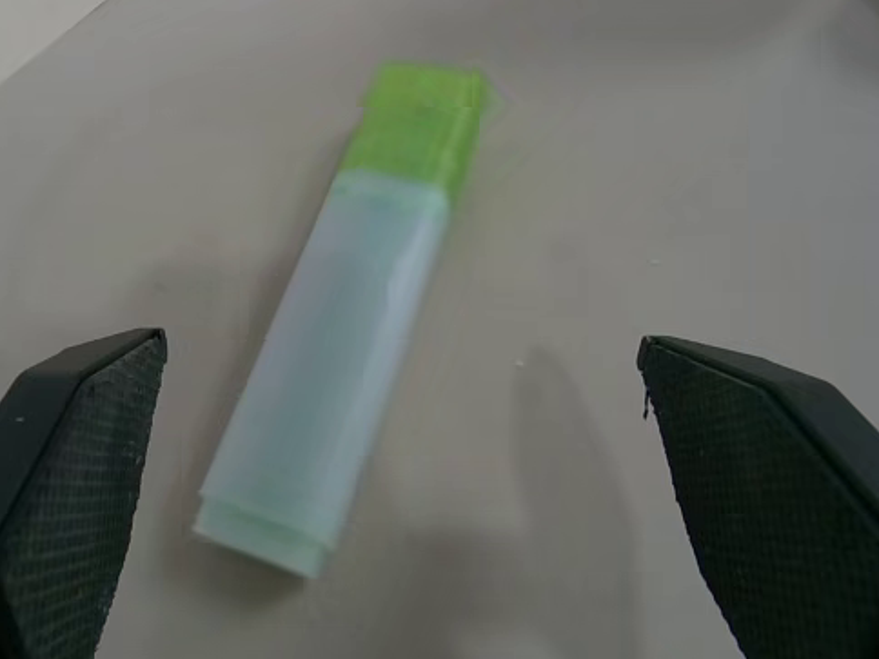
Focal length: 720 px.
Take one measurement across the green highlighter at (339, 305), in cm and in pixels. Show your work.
Actual span ≈ 2.7 cm
Opposite edges: (287, 287), (409, 330)
Apparent span = √((409 - 287)² + (330 - 287)²) = 129 px
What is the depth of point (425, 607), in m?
0.12
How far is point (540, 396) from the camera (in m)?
0.13
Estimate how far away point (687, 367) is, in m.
0.09
